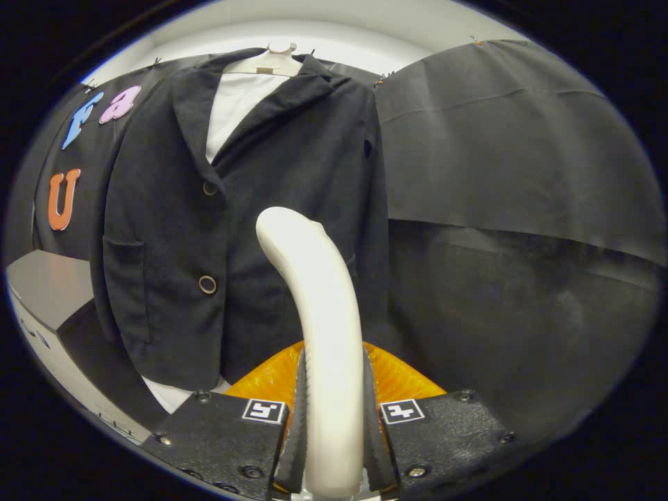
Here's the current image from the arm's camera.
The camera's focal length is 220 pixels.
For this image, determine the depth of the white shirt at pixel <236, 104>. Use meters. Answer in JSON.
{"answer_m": 0.222}
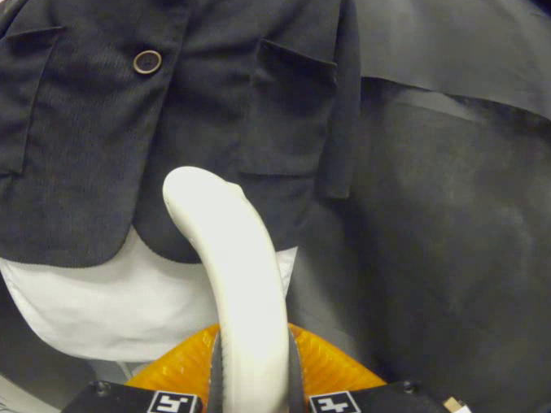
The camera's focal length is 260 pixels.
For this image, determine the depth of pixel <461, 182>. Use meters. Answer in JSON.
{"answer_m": 0.343}
